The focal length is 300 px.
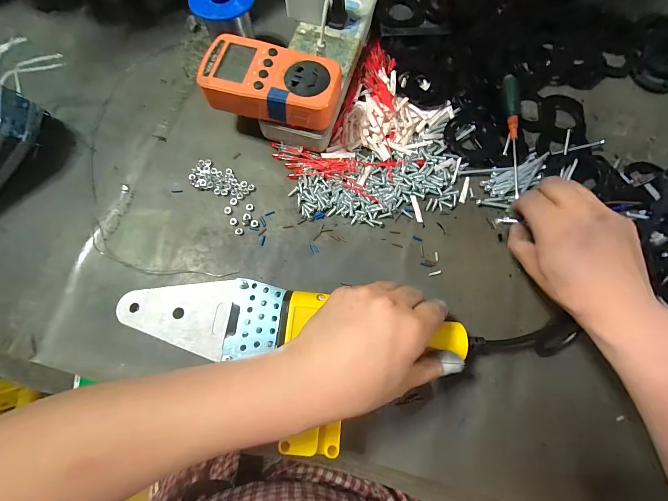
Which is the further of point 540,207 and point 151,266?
point 151,266

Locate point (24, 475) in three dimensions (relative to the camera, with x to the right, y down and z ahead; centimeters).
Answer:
(-15.5, 11.2, 14.9)

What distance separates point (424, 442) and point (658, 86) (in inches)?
20.79

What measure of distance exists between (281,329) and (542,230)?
0.721 feet

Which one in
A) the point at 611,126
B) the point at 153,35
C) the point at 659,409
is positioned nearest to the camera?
the point at 659,409

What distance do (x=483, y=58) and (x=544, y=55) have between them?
0.087 metres

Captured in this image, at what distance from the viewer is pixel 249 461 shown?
30.5 centimetres

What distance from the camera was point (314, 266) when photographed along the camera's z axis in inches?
11.59

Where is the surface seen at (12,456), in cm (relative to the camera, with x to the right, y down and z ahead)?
(-16.6, 10.6, 15.4)

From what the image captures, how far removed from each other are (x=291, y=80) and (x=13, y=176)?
12.59 inches

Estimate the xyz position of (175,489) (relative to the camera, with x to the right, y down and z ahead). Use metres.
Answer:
(-0.165, 0.248, 0.310)

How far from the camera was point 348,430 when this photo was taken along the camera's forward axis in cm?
25.1

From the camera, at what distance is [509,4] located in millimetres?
388

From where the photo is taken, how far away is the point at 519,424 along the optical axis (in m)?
0.261

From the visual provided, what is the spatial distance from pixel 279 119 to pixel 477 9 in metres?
0.318

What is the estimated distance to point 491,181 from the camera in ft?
1.069

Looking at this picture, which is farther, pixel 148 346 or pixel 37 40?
pixel 37 40

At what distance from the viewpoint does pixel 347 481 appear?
0.983ft

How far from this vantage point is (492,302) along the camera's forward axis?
0.288 meters

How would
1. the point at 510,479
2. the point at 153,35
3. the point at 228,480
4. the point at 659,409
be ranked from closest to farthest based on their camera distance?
the point at 659,409 → the point at 510,479 → the point at 228,480 → the point at 153,35

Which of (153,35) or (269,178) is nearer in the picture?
(269,178)

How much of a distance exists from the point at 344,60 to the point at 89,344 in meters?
0.388

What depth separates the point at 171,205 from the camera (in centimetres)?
31.5
